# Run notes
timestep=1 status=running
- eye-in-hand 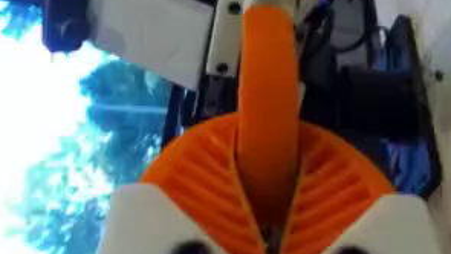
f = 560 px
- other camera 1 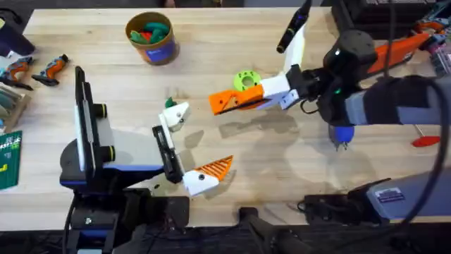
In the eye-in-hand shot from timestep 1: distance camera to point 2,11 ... 3.14 metres
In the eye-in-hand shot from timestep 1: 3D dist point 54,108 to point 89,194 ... 0.52 metres
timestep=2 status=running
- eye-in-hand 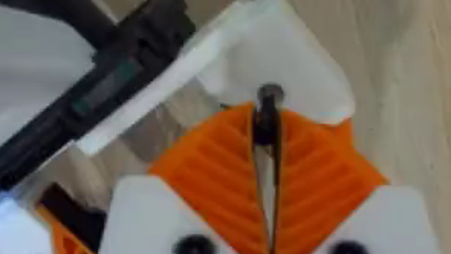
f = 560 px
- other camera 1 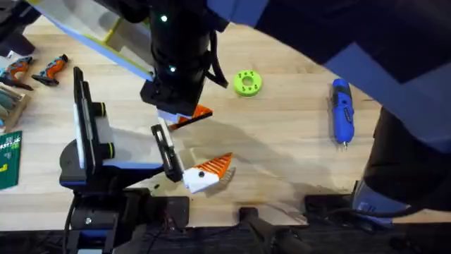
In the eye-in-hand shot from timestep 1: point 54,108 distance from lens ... 2.92 metres
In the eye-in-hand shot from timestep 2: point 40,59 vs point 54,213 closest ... Point 40,59
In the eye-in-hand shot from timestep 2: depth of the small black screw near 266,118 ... 0.19 metres
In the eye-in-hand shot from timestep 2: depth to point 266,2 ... 0.20 metres
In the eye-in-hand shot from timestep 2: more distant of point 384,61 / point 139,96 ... Point 384,61
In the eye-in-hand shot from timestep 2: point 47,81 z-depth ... 0.18 metres
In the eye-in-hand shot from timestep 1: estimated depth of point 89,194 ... 2.72 metres
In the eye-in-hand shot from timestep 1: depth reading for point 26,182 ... 2.68 metres
